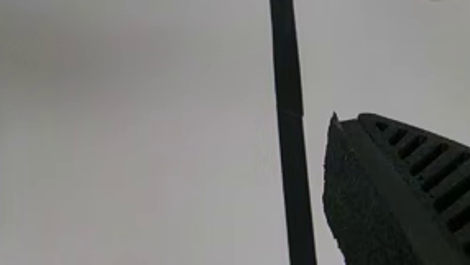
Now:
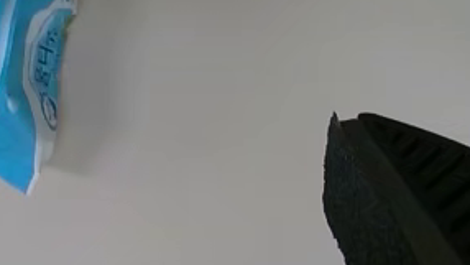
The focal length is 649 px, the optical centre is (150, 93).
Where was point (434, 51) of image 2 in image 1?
[232, 109]
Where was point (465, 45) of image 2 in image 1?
[254, 100]
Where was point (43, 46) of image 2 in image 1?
out of view
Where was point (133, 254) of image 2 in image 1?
out of view
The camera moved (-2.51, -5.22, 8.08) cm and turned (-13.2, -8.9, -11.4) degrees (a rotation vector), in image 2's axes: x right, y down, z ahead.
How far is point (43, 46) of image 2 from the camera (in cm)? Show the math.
Match in image 1: out of view, so can't triangulate
Estimated depth ≈ 35.8 cm
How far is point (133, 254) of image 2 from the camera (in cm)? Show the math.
Match in image 1: out of view, so can't triangulate
Estimated depth ≈ 35.7 cm
